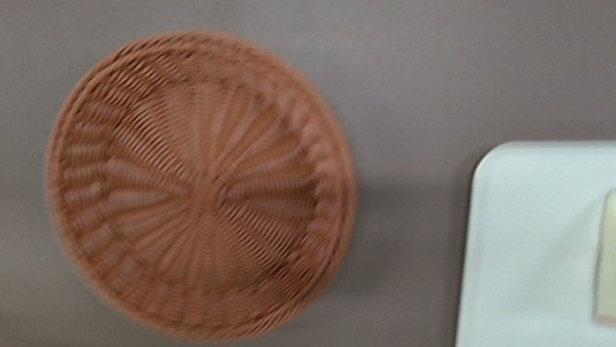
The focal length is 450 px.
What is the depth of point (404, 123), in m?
0.434
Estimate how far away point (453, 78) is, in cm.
41.9
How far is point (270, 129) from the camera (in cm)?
43.1
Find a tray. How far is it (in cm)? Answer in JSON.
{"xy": [527, 290], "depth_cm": 47.2}
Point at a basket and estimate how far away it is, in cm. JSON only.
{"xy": [202, 181], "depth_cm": 45.0}
